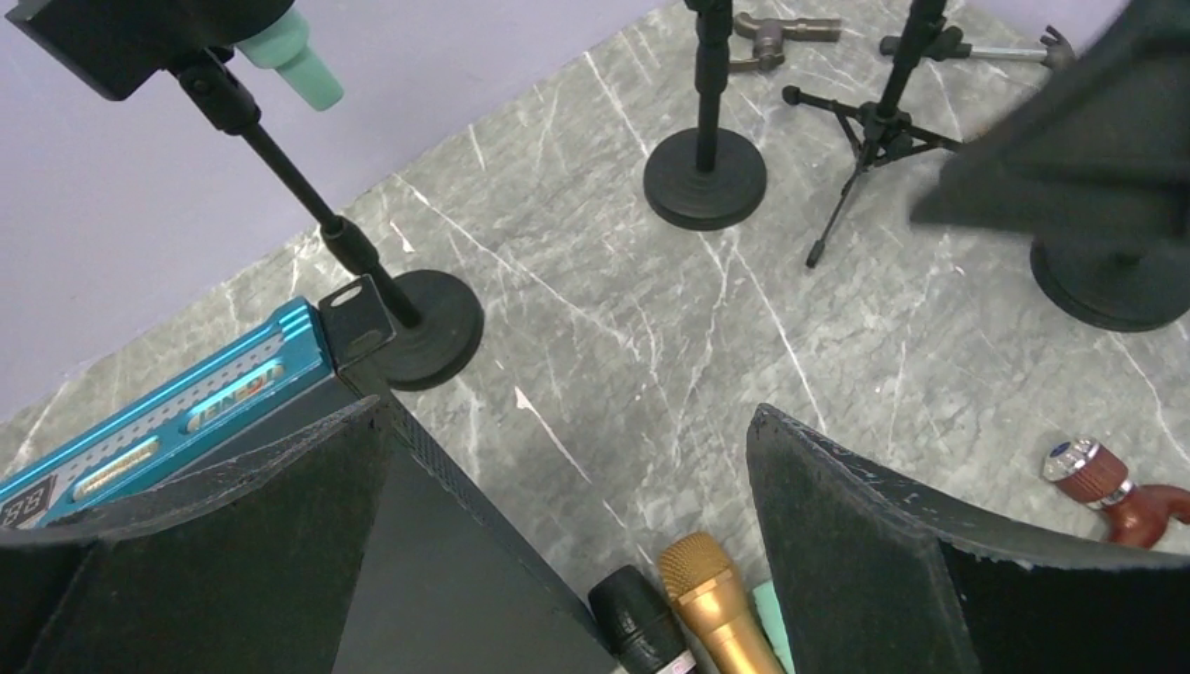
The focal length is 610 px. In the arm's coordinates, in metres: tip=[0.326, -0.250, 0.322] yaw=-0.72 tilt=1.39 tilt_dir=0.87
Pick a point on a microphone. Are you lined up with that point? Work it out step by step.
Microphone: at (700, 576)
Spot straight below the gripper: (630, 572)
Gap right in the image ≈ 0.043 m
Gap up in the image ≈ -0.005 m
Image right, in the arm's axes = (cos(yaw), sin(yaw)) = (cos(-0.72), sin(-0.72)) = (0.752, -0.659)
Image up, in the arm's axes = (-sin(yaw), cos(yaw)) = (0.659, 0.752)
Move = gap right × image right + gap up × image up = 0.043 × (0.752, -0.659) + (-0.005) × (0.659, 0.752) = (0.029, -0.032) m
Goal = tip + move = (0.326, -0.250) + (0.029, -0.032) = (0.355, -0.282) m
Distance to move = √(0.029² + (-0.032)²) = 0.043 m
Lined up (within 0.02 m)? 0.043 ≥ 0.02, so no
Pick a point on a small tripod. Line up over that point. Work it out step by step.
Small tripod: at (886, 146)
Spot straight below the gripper: (630, 572)
Gap right in the image ≈ 0.215 m
Gap up in the image ≈ 0.316 m
Image right, in the arm's axes = (cos(yaw), sin(yaw)) = (cos(-0.72), sin(-0.72)) = (0.752, -0.659)
Image up, in the arm's axes = (-sin(yaw), cos(yaw)) = (0.659, 0.752)
Move = gap right × image right + gap up × image up = 0.215 × (0.752, -0.659) + 0.316 × (0.659, 0.752) = (0.370, 0.096) m
Goal = tip + move = (0.326, -0.250) + (0.370, 0.096) = (0.696, -0.154) m
Distance to move = √(0.370² + 0.096²) = 0.382 m
Lined up before moving (within 0.02 m)? 0.382 ≥ 0.02, so no
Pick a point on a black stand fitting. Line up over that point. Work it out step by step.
Black stand fitting: at (705, 167)
Spot straight below the gripper: (630, 572)
Gap right in the image ≈ 0.072 m
Gap up in the image ≈ 0.332 m
Image right, in the arm's axes = (cos(yaw), sin(yaw)) = (cos(-0.72), sin(-0.72)) = (0.752, -0.659)
Image up, in the arm's axes = (-sin(yaw), cos(yaw)) = (0.659, 0.752)
Move = gap right × image right + gap up × image up = 0.072 × (0.752, -0.659) + 0.332 × (0.659, 0.752) = (0.273, 0.202) m
Goal = tip + move = (0.326, -0.250) + (0.273, 0.202) = (0.599, -0.048) m
Distance to move = √(0.273² + 0.202²) = 0.340 m
Lined up before moving (within 0.02 m)? 0.340 ≥ 0.02, so no
